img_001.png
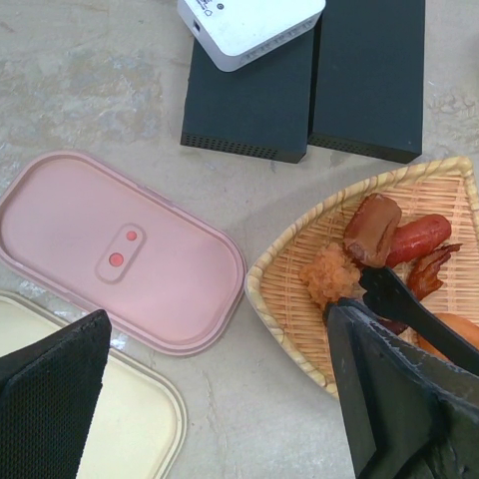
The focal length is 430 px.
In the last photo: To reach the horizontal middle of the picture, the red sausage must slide left.
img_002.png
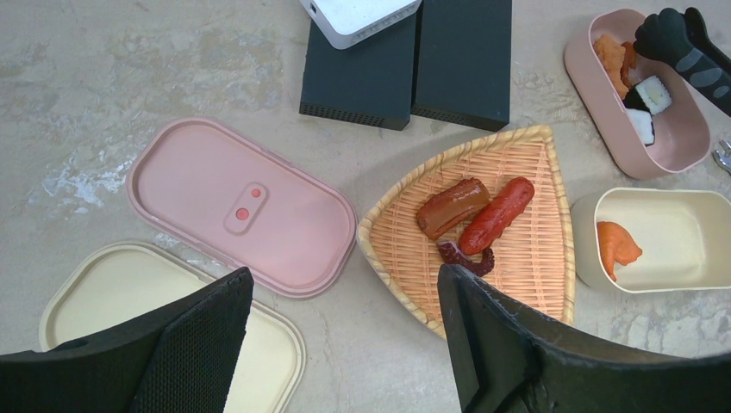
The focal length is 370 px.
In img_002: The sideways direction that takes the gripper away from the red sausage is left.
